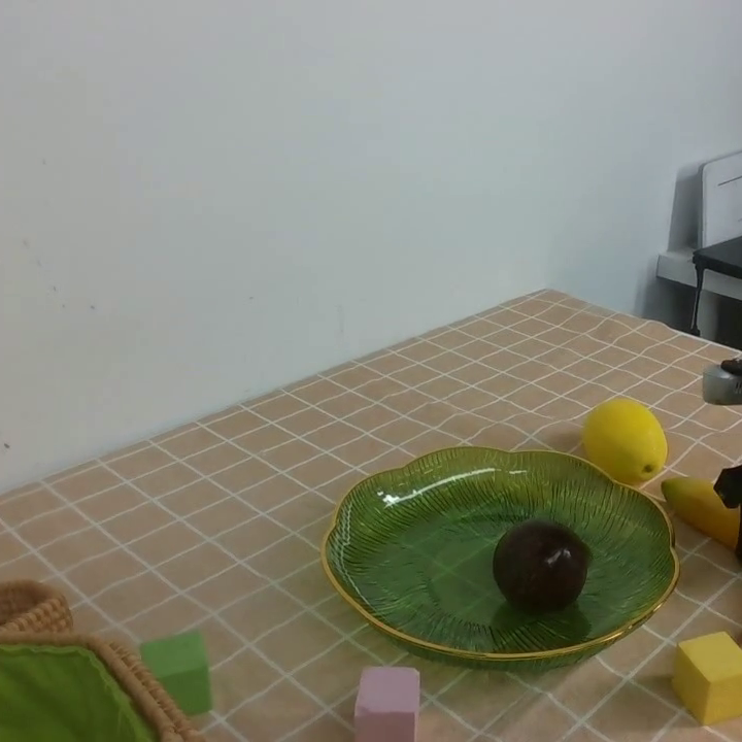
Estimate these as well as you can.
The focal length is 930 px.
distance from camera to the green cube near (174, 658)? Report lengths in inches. Around 20.5in.
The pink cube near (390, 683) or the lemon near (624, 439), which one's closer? The pink cube.
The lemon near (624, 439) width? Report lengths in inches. Around 2.9in.
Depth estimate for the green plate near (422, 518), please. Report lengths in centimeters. Around 69.6cm.
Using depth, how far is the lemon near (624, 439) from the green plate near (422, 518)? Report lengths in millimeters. Around 173mm.
